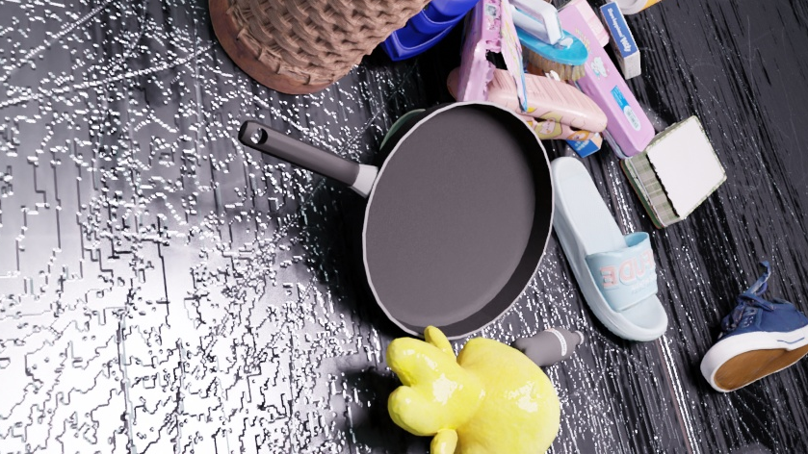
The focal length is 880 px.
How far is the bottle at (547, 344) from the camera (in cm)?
92.3
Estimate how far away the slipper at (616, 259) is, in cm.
105.2
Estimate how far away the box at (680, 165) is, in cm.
128.3
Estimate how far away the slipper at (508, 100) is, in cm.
103.4
